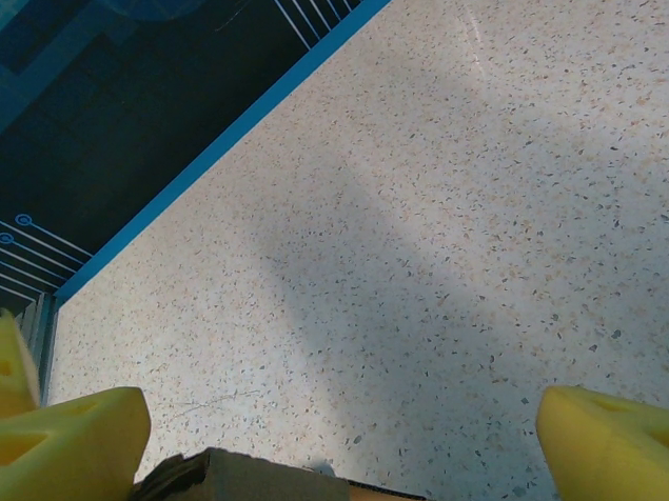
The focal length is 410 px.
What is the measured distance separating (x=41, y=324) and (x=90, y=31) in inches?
14.85

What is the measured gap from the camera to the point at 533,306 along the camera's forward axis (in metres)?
0.215

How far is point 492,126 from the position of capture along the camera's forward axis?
0.297 m

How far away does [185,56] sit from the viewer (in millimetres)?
504

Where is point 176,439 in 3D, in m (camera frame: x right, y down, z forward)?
(-0.118, 0.141, 0.304)

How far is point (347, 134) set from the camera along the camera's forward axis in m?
0.391

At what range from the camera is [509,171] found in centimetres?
26.8

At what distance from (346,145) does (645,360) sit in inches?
11.05

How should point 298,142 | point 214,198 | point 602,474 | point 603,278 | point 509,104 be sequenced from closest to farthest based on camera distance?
1. point 602,474
2. point 603,278
3. point 509,104
4. point 298,142
5. point 214,198

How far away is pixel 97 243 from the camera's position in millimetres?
593

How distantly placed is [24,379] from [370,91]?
1.196ft

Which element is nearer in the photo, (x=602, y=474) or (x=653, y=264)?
(x=602, y=474)

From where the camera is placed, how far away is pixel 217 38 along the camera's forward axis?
507 mm

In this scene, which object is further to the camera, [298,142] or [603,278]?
[298,142]

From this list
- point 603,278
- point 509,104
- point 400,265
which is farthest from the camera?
point 509,104

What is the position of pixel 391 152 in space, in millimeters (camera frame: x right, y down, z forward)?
(47, -82, 342)

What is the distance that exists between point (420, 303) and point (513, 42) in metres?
0.235

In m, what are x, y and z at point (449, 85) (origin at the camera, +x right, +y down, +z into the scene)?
(0.097, -0.139, 0.348)

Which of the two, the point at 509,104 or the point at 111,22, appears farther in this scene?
the point at 111,22

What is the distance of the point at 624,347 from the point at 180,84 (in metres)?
0.531

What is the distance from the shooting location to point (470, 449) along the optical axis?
0.642 ft

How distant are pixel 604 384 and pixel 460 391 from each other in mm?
65

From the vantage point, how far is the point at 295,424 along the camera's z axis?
256mm
